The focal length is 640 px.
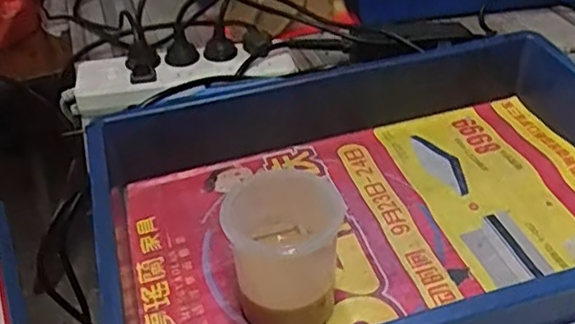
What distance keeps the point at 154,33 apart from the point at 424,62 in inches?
11.68

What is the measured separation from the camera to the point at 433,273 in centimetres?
46.9

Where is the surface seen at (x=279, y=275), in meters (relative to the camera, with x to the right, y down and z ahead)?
(-0.005, 0.073, 0.412)

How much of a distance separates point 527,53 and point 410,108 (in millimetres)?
120

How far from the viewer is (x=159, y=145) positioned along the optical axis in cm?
54.6

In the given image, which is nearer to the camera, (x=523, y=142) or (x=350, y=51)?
(x=523, y=142)

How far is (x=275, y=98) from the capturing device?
55.0 cm

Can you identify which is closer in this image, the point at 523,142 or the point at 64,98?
the point at 523,142

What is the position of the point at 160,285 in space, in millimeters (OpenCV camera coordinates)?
(-93, 91, 475)

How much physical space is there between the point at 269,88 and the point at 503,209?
218 mm

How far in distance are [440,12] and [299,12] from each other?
165 millimetres

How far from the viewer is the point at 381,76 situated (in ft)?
1.834

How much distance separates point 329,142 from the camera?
0.583 metres

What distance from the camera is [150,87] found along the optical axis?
2.050 feet

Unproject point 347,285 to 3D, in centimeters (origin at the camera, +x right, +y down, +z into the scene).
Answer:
(4.4, 9.0, 46.7)

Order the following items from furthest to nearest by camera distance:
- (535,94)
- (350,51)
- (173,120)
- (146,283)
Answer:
(350,51)
(535,94)
(173,120)
(146,283)

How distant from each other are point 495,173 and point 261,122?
0.676ft

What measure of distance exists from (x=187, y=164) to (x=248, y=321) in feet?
0.551

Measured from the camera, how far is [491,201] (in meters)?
0.519

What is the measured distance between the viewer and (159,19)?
68.5cm

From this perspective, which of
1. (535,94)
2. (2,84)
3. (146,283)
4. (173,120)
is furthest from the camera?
(2,84)

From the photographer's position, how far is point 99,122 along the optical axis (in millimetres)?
509

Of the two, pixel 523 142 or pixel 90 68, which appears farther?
pixel 90 68
